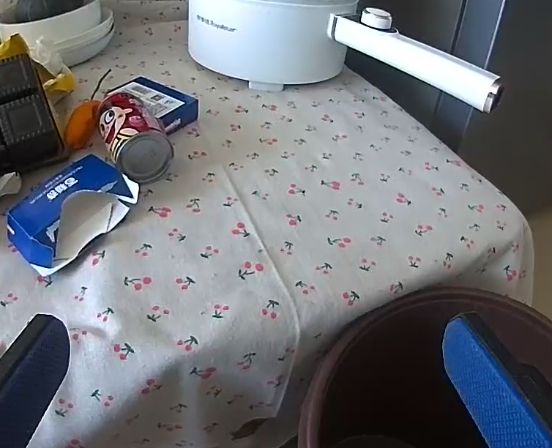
Distance of the spot at pixel [128, 98] from the lens in cm? Number only. 38.5
Is the spot at pixel [70, 435] further back in the scene than the spot at pixel [222, 189]? True or false? false
In this photo, does the spot at pixel [267, 263] lie less than 20 cm from the point the shot was taken from? True or false? false
